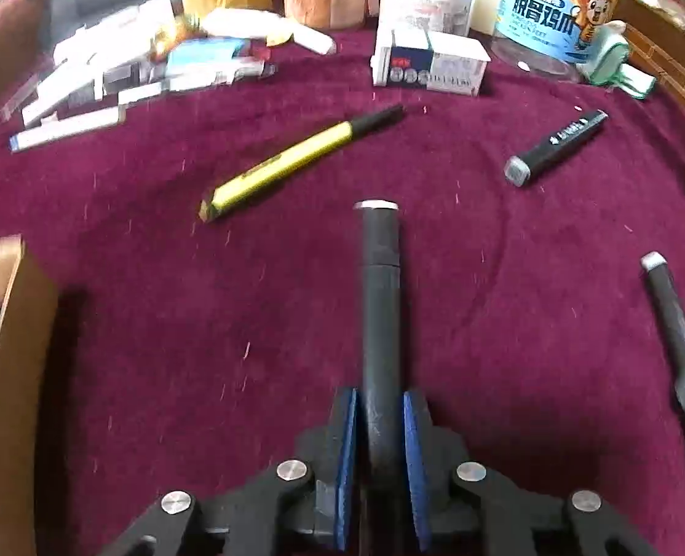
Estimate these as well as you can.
Where in the image do you see the small white carton, and how far from the camera (in cm)?
Answer:
(x=432, y=66), 22.4 cm
I'd like the distance from the camera to the plain black marker seen at (x=380, y=318).
Answer:
approximately 13.1 cm
What is the direct line distance between the surface at (x=463, y=384) and the surface at (x=104, y=310)?
Answer:
approximately 15.4 cm
Point to the yellow-and-black pen.
Answer:
(x=291, y=164)
Say whether the cartoon is located less than 12 cm from the camera that shot this.
Answer:
nope
